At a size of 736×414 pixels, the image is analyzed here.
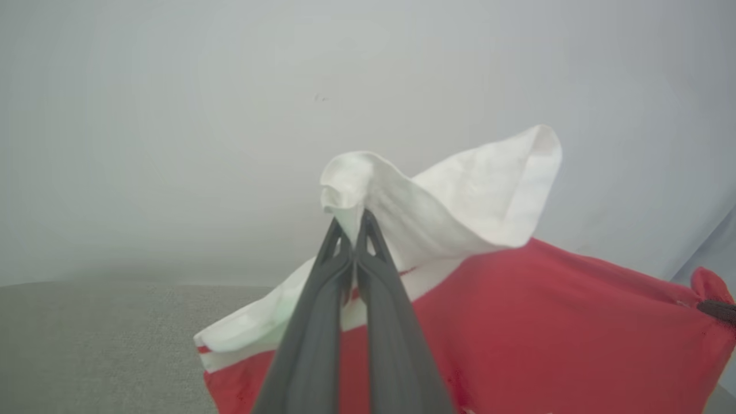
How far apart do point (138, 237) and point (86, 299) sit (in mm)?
289

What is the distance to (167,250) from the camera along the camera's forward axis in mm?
578

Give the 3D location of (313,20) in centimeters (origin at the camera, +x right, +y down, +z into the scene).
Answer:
(-8.1, -26.8, 42.9)

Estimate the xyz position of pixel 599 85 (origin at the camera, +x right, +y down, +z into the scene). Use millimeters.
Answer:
(440, -207, 514)

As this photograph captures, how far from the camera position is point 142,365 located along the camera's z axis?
0.259 metres

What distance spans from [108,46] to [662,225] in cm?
122.7

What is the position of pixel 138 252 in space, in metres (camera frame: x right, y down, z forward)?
(-0.474, 0.120, 0.574)

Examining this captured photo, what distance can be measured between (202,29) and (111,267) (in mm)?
384

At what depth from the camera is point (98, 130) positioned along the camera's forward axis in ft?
1.528

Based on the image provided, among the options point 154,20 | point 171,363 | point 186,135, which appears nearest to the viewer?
point 171,363

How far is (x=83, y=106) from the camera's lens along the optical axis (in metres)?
0.446

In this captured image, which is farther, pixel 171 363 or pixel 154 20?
pixel 154 20

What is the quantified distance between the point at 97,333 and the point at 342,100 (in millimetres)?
440

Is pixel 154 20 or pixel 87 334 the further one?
pixel 154 20

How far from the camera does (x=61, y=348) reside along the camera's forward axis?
253 millimetres

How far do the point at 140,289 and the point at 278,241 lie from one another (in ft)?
0.888

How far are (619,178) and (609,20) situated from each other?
335 mm

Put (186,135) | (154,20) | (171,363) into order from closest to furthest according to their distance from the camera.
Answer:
(171,363) → (154,20) → (186,135)

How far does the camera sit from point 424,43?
45.8 centimetres

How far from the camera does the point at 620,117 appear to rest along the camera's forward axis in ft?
1.789

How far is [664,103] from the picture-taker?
1.775 ft

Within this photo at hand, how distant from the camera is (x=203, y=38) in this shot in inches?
16.70

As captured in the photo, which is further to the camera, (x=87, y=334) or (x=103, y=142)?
(x=103, y=142)
